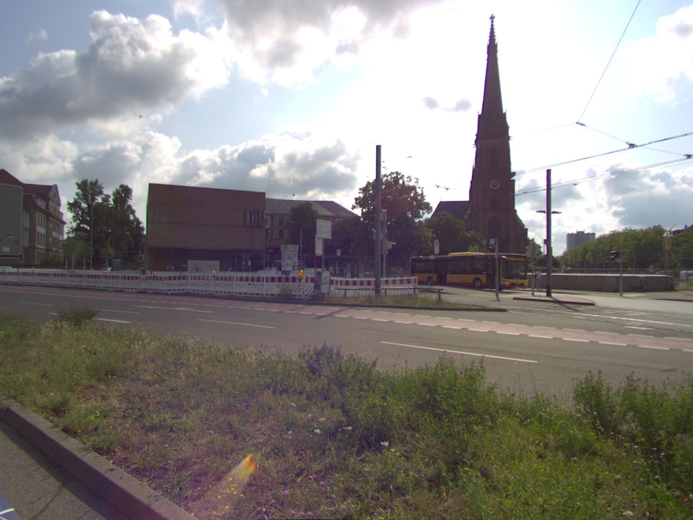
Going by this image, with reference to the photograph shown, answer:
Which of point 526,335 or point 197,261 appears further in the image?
point 197,261

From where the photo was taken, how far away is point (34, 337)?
754 centimetres

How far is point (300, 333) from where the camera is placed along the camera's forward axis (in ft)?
33.7

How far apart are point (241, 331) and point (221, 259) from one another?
2818cm

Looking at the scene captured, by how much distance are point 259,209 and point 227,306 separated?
18.6 metres

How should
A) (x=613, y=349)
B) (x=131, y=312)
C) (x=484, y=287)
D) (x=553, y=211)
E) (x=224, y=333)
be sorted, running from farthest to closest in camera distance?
(x=484, y=287)
(x=553, y=211)
(x=131, y=312)
(x=224, y=333)
(x=613, y=349)

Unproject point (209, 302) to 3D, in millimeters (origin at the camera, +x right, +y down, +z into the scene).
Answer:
(-6077, 1839, 18672)

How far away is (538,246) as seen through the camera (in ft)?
93.1

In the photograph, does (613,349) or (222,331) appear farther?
(222,331)

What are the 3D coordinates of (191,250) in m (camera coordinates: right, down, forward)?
(-12.25, -0.72, 33.13)

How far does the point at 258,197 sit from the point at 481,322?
2532 centimetres

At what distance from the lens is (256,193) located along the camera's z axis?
34632 mm

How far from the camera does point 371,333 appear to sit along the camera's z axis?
10.3 m

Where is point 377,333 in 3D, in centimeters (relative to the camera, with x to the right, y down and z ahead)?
(72, 170, 1045)

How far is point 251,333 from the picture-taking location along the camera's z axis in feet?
33.1

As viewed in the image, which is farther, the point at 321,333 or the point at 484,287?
the point at 484,287

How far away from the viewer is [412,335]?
10220 millimetres

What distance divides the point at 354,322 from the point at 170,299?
12.5 meters

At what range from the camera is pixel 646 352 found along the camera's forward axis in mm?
8610

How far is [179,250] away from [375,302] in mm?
21120

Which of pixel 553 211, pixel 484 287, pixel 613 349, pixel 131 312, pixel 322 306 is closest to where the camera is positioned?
pixel 613 349

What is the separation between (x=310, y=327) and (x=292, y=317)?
7.35ft

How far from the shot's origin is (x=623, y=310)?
62.0ft
